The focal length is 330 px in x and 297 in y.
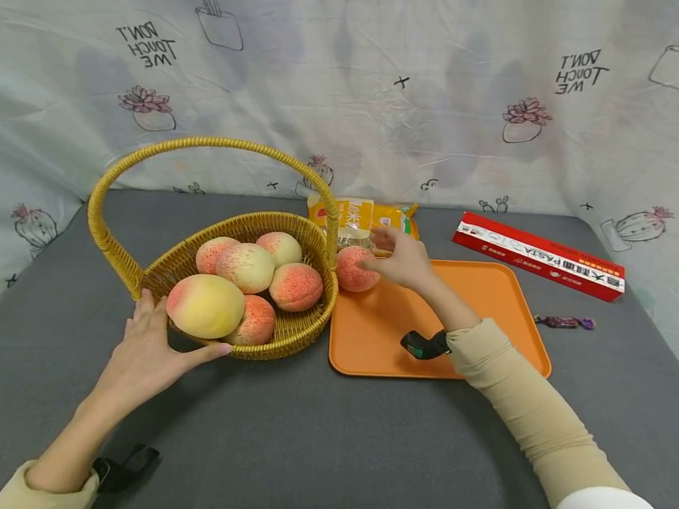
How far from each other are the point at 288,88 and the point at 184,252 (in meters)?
0.314

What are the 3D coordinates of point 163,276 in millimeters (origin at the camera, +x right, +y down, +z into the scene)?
(-250, 35, 475)

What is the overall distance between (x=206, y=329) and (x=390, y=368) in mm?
243

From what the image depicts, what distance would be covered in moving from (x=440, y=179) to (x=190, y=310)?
0.505 m

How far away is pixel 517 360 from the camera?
0.333 m

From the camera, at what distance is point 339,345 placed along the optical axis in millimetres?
456

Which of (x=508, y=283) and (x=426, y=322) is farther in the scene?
(x=508, y=283)

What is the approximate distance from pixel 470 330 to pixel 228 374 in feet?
1.018

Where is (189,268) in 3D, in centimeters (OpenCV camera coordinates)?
(-22.8, 2.3, 50.7)

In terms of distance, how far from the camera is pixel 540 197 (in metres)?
0.655

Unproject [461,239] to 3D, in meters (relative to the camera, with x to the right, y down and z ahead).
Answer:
(0.222, -0.030, 0.596)

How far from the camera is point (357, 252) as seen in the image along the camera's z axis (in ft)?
1.601

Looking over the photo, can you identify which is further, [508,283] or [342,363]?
[508,283]

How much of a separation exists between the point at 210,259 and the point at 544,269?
53.6cm

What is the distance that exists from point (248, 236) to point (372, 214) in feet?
0.737

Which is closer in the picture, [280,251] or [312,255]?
[280,251]

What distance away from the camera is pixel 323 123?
21.68 inches

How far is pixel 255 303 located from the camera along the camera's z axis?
0.418 meters

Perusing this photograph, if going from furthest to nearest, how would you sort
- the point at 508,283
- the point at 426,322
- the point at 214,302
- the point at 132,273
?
the point at 508,283 > the point at 426,322 > the point at 132,273 > the point at 214,302

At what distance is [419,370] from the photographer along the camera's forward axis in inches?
17.48

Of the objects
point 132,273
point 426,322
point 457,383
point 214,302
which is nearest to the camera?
point 214,302

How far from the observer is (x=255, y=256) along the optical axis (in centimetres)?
42.8

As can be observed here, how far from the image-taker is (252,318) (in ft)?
1.317
